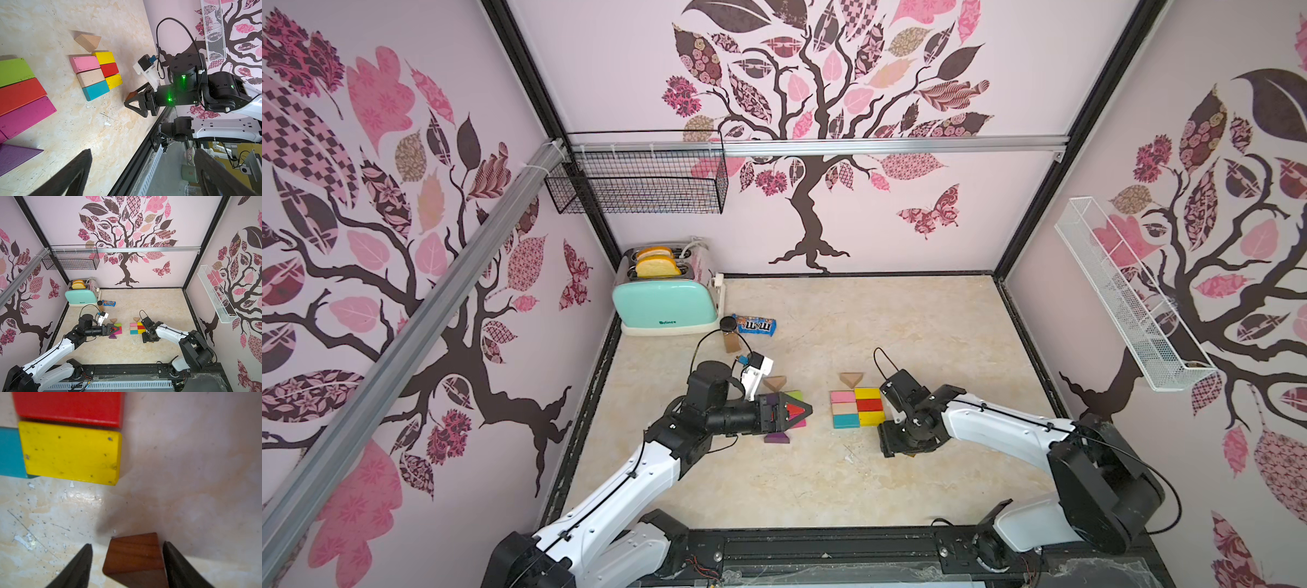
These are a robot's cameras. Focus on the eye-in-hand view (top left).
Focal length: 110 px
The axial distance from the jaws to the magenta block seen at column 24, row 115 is 6.2 cm.
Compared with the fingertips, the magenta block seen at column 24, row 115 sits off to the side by 16.4 cm left.
